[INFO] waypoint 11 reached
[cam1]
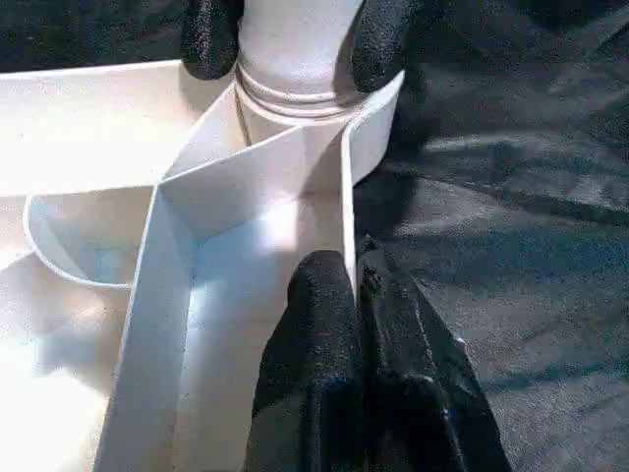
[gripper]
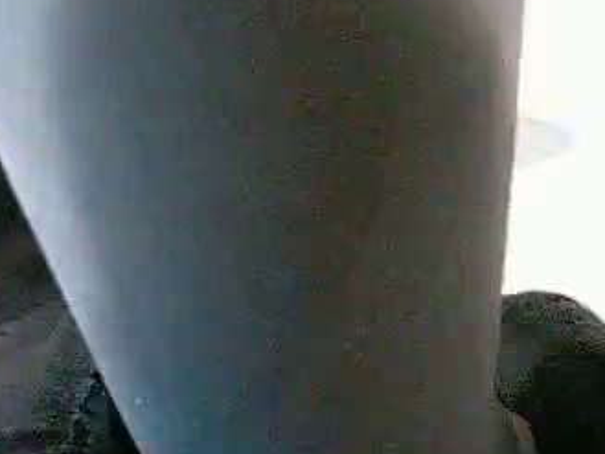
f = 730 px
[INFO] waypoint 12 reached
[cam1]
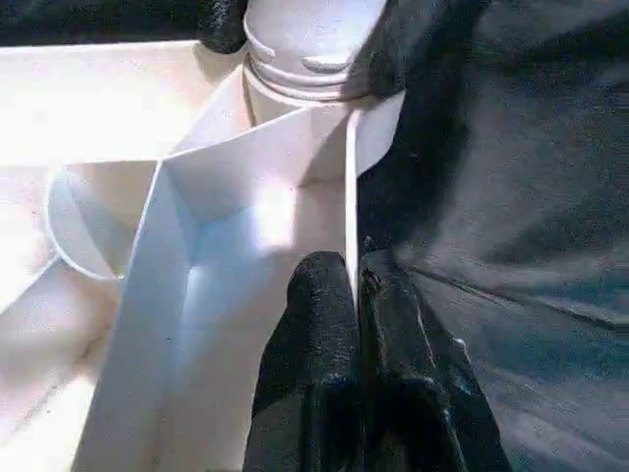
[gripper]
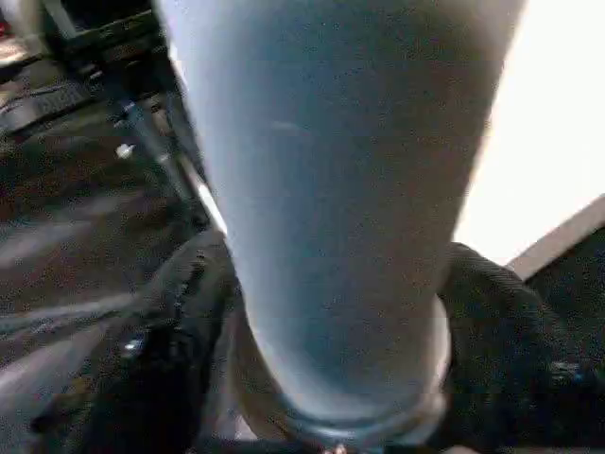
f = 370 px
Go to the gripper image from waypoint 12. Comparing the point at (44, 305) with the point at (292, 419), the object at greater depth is the point at (44, 305).
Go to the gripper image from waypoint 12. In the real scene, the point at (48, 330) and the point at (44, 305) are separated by 16 mm, point to point.
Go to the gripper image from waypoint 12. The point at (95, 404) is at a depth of 53 mm.
